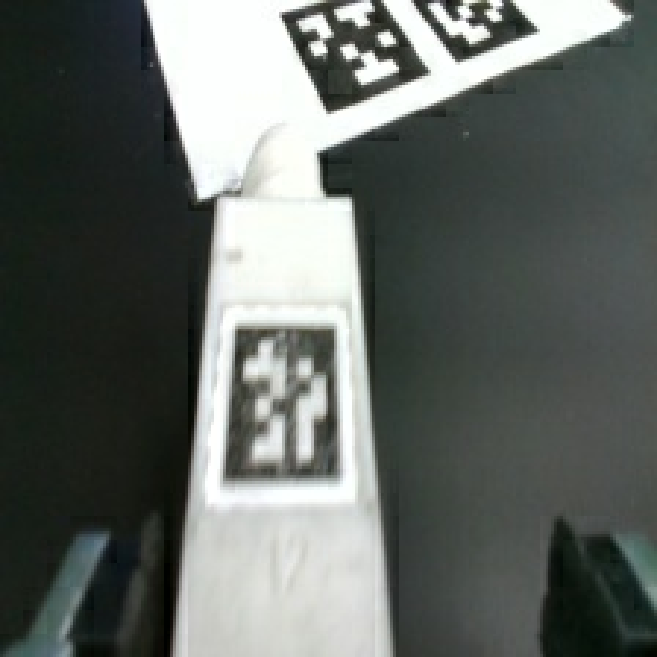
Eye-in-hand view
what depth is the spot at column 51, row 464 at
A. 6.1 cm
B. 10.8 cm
B
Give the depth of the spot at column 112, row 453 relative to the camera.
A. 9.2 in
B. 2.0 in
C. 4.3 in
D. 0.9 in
C
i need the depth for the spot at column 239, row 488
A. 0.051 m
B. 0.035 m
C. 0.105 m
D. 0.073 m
D
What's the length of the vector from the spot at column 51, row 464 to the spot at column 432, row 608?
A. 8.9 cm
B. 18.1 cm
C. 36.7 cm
A
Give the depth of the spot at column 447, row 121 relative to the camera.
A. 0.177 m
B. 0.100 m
A
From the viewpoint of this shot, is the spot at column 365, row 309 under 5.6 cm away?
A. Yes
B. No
B
